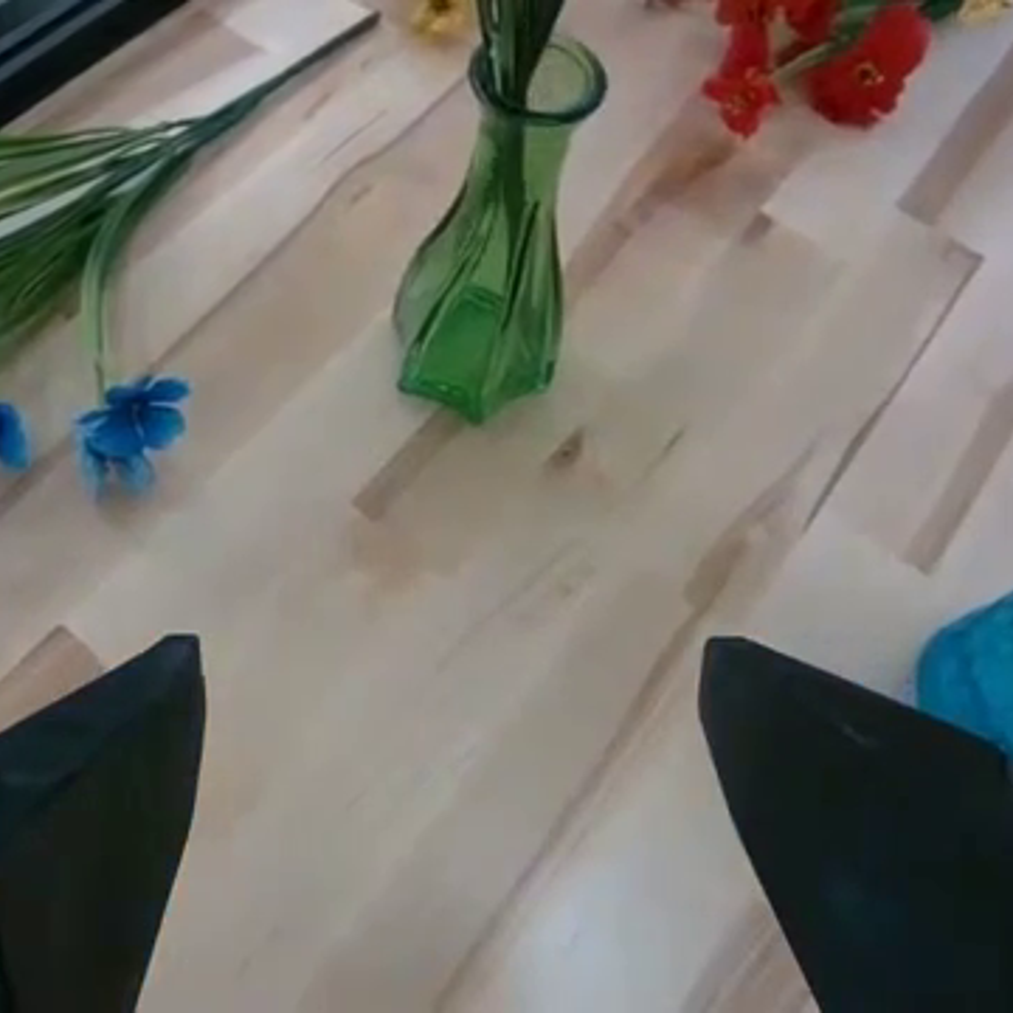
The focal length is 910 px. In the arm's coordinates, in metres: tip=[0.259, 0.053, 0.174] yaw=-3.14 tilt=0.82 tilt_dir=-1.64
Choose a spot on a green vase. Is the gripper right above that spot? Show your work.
Green vase: at (493, 232)
Where the gripper would land: (367, 857)
Offset right in the image ≈ 0.033 m
Offset up in the image ≈ 0.175 m
Image right, in the arm's axes = (cos(yaw), sin(yaw)) = (cos(-3.14), sin(-3.14)) = (-1.000, -0.002)
Image up, in the arm's axes = (-sin(yaw), cos(yaw)) = (0.002, -1.000)
Move = offset right × image right + offset up × image up = 0.033 × (-1.000, -0.002) + 0.175 × (0.002, -1.000) = (-0.033, -0.175) m
Goal = tip + move = (0.259, 0.053) + (-0.033, -0.175) = (0.226, -0.122) m
Length of the move = √((-0.033)² + (-0.175)²) = 0.178 m
Lined up (within 0.02 m)? 0.178 ≥ 0.02, so no
